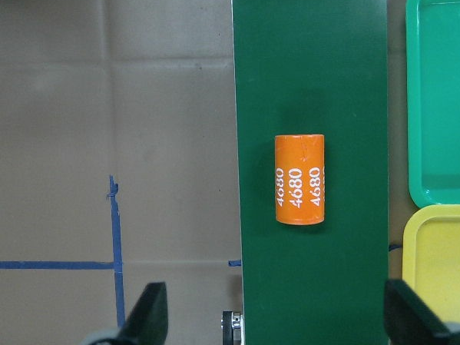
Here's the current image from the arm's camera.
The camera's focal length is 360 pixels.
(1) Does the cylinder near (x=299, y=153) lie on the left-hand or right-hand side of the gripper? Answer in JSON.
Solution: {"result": "right"}
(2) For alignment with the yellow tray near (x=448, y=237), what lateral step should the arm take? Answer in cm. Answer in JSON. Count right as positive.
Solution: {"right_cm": 22.8}
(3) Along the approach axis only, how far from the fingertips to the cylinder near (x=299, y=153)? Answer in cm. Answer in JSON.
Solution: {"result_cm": 17.0}
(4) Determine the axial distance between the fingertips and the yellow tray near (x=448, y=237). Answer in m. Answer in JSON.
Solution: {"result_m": 0.260}
